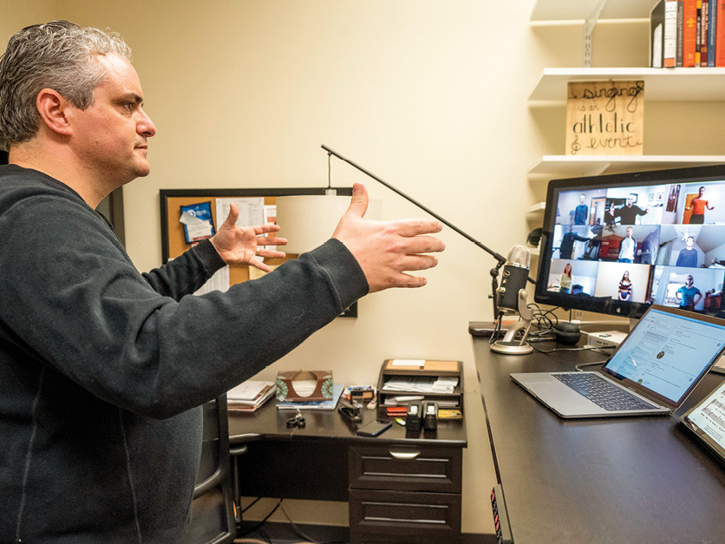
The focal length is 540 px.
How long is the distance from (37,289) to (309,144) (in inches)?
74.7

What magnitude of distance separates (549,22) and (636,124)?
2.03ft

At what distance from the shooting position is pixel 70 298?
2.10 ft

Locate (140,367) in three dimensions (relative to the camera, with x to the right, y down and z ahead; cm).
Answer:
(-26, 11, 62)

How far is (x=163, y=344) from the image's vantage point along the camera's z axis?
623 millimetres

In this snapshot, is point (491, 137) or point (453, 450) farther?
point (491, 137)

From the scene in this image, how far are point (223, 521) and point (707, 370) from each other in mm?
1563

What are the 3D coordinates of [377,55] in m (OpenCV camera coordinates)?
(0.07, -0.95, 2.38)

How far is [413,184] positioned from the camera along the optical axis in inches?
94.4

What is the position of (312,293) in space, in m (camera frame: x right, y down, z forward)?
(-0.06, 0.03, 0.69)

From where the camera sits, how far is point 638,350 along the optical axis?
4.21 feet

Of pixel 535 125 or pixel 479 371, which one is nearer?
pixel 479 371

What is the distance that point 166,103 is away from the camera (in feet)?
8.22

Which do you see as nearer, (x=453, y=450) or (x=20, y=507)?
(x=20, y=507)

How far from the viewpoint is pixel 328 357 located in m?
2.52

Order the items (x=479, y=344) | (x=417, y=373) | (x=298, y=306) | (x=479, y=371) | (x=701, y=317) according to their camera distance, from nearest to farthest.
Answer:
(x=298, y=306), (x=701, y=317), (x=479, y=371), (x=479, y=344), (x=417, y=373)

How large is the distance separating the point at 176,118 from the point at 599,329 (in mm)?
2048

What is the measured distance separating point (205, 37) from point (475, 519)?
251 centimetres

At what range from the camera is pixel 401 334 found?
2465mm

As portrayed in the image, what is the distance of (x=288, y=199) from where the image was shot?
2.03 m

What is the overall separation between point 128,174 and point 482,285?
172 centimetres

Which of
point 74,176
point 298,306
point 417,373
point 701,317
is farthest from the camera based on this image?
point 417,373

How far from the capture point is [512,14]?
229 cm
